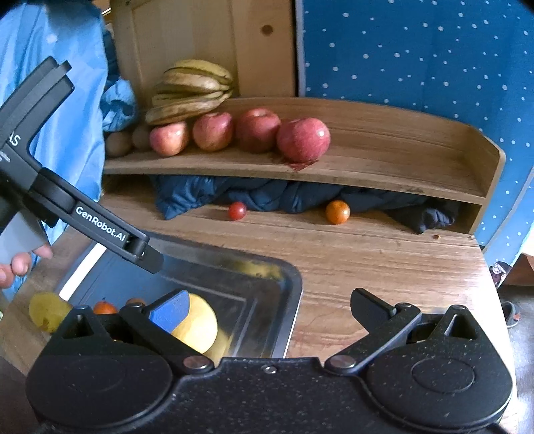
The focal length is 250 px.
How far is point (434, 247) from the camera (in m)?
0.281
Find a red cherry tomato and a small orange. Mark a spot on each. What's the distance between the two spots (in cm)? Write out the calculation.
Red cherry tomato: at (238, 208), depth ≈ 33.9 cm
Small orange: at (338, 211), depth ≈ 31.7 cm
Gap across the image ≈ 13.3 cm
Depth gap = 33.9 − 31.7 = 2.2 cm
Distance = √(gap across the image² + depth gap²) = √(13.3² + 2.2²) = 13.5 cm
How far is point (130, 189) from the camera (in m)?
0.433
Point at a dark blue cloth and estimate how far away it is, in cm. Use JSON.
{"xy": [179, 193], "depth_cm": 35.5}
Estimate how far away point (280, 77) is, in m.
0.331
